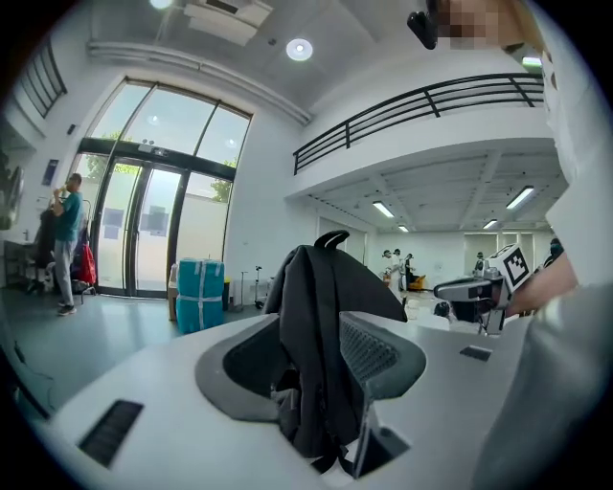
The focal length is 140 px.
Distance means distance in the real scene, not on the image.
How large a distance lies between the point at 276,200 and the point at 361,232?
3512 millimetres

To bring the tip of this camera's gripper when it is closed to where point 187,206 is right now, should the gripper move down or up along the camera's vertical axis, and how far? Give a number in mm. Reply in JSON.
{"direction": "up", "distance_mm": 752}

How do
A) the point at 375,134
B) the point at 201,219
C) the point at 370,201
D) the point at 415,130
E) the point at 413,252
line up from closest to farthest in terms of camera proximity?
1. the point at 415,130
2. the point at 375,134
3. the point at 201,219
4. the point at 370,201
5. the point at 413,252

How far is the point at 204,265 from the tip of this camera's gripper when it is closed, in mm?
1796

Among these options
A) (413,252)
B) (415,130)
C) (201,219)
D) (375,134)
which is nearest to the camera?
(415,130)

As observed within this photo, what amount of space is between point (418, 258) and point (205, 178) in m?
6.911

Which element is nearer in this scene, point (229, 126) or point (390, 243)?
point (229, 126)

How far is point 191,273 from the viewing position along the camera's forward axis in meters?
1.335

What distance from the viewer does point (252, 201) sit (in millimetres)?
2794

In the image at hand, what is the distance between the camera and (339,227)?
451.5 cm

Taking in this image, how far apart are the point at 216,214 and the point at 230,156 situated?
1292mm

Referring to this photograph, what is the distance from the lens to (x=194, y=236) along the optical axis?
2274mm

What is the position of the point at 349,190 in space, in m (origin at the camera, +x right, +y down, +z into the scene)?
(0.948, -1.202, 3.069)

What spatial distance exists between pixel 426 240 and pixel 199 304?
6653 millimetres

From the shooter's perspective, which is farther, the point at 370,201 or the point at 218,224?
the point at 370,201

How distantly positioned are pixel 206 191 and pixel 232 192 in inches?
20.06

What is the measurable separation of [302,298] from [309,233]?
3557 millimetres

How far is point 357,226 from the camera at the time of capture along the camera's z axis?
16.314ft

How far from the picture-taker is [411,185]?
2.351 meters

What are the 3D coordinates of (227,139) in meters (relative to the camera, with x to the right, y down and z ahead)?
(-1.702, -2.259, 2.465)

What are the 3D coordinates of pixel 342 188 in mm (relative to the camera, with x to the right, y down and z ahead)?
(779, -1238, 3007)

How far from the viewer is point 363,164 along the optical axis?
1862 mm

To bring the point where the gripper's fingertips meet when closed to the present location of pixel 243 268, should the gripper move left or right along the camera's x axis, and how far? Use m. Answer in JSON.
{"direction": "left", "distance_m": 1.258}

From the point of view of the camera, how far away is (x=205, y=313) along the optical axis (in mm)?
1427

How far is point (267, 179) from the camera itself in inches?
116.22

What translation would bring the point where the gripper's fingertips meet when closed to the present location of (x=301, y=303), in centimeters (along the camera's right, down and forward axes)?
(-1.6, 2.8, 7.9)
